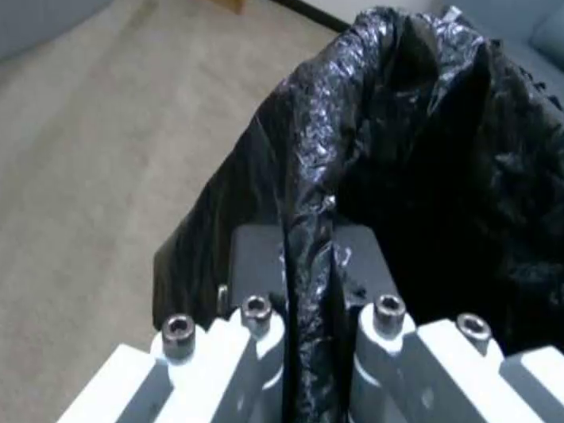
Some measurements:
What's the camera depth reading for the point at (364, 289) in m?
~0.094 m.
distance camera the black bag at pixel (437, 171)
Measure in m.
~0.194 m.
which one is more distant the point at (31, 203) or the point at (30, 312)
The point at (31, 203).
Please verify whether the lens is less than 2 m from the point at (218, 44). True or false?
True.
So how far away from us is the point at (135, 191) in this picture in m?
~0.734 m.
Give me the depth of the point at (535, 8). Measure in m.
~1.688 m.
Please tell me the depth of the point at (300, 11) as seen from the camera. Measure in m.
~1.864 m.
